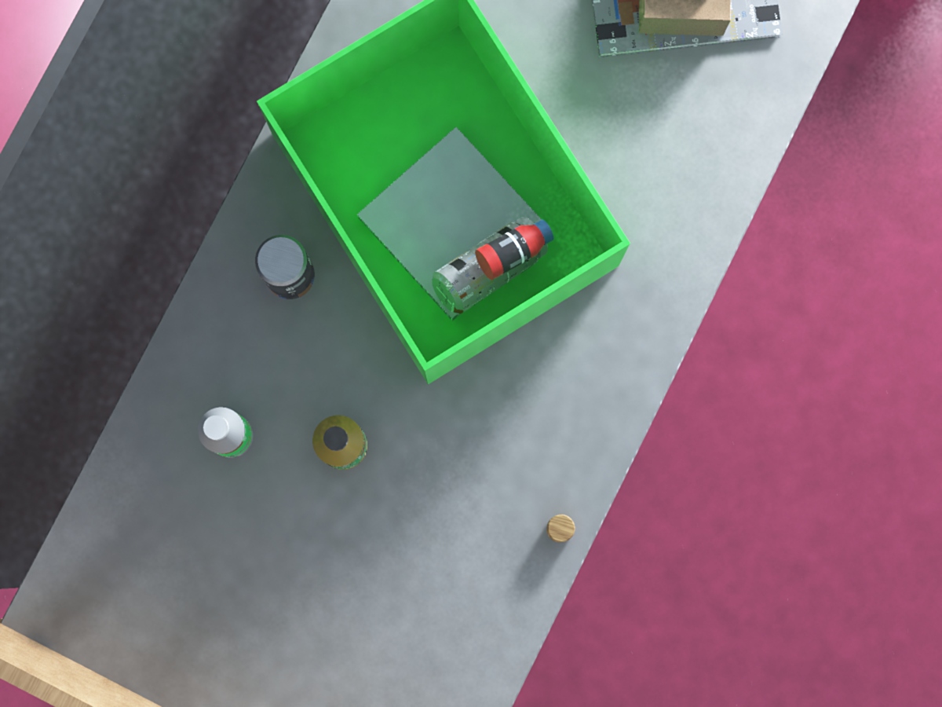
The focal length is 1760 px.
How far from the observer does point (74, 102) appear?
6.587 feet

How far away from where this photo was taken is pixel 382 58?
2327mm

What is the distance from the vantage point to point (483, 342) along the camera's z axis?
89.03 inches

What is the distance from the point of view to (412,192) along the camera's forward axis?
234.5cm

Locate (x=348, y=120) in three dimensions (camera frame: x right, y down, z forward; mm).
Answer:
(-166, -314, 2377)

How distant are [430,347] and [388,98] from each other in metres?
0.34

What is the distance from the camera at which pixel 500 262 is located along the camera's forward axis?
7.255 ft

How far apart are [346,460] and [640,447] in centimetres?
112.0

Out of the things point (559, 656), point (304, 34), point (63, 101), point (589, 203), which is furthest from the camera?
point (559, 656)

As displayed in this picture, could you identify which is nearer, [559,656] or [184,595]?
[184,595]

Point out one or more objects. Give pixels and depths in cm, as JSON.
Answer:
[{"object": "can", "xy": [285, 266], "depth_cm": 223.3}]

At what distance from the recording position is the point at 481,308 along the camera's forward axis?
2.35 m

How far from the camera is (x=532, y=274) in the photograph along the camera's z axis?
92.63 inches

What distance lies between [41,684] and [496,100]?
0.96 metres

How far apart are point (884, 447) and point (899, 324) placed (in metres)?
0.23

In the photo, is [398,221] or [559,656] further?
[559,656]

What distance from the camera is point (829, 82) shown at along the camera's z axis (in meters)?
3.33

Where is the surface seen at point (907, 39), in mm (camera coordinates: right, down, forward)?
(827, -593, 3335)
